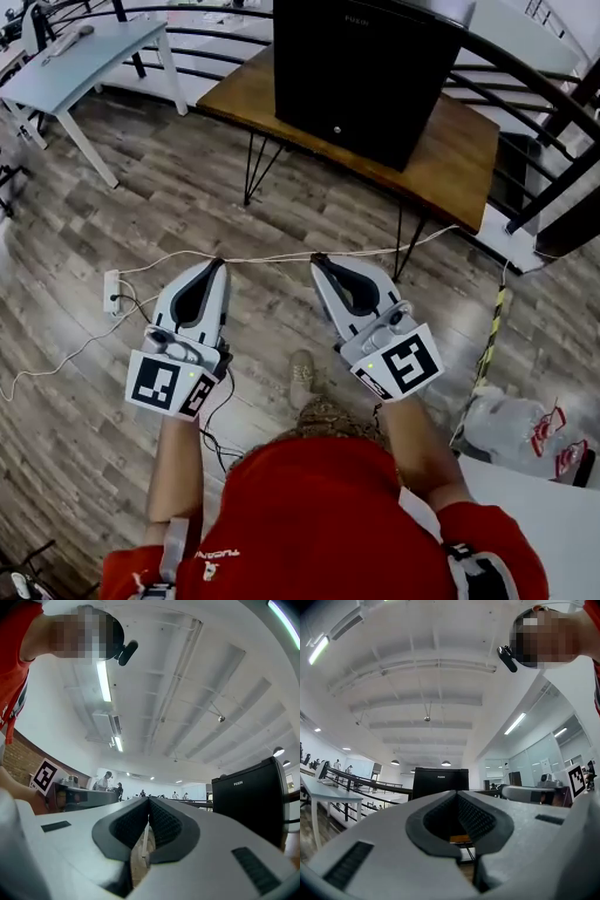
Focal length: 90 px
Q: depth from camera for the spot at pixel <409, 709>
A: 3.15 m.
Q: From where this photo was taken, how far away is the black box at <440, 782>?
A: 0.64 m.
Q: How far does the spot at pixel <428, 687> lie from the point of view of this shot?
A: 2.32 m.
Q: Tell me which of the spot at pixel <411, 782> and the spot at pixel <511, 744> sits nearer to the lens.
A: The spot at pixel <511, 744>.
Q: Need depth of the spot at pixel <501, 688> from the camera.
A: 1.44 m.
